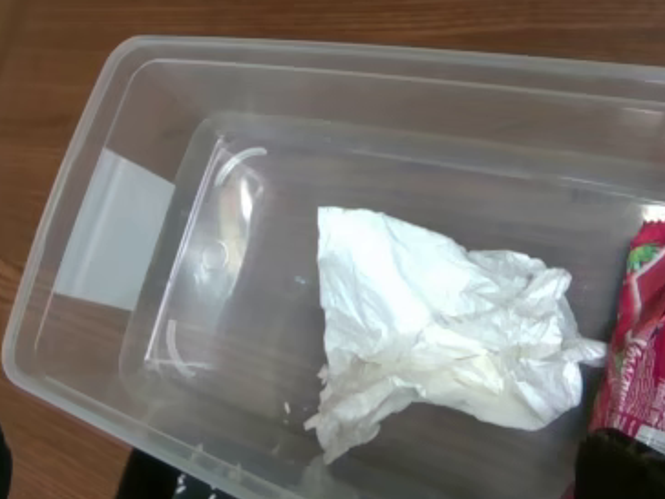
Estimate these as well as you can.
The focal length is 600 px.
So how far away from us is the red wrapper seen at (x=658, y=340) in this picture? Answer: ~25.9 centimetres
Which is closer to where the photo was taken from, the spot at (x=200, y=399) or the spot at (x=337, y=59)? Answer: the spot at (x=337, y=59)
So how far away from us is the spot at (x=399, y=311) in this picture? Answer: ~28.0 centimetres
